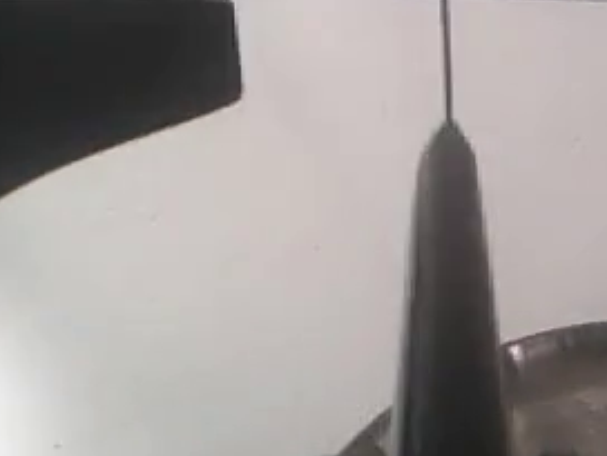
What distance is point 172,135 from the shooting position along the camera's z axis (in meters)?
0.793

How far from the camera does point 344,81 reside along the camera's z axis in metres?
0.778

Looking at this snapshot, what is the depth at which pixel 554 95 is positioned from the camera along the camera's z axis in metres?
0.682

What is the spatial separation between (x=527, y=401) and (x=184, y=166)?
0.350 meters

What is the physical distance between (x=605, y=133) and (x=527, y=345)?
19.8 centimetres

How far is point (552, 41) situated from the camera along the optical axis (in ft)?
2.419

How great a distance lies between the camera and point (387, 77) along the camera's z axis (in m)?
0.765

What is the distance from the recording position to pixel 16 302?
67.5cm

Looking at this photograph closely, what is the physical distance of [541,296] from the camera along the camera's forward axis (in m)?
0.536

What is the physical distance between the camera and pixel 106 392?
580 mm

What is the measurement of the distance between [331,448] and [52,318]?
224 mm

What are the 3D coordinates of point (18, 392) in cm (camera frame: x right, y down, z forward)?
(-14.9, 8.7, 60.3)

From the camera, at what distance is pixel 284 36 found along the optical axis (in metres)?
0.871

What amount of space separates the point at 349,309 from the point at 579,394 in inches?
5.75

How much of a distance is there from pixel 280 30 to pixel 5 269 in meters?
0.299

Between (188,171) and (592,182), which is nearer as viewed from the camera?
(592,182)

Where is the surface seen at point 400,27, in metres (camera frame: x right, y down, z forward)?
(0.072, -0.149, 0.820)

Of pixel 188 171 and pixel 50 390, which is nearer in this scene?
pixel 50 390

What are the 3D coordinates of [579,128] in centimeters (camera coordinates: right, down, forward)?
(16.4, -5.9, 64.3)

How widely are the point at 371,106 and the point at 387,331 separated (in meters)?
0.234
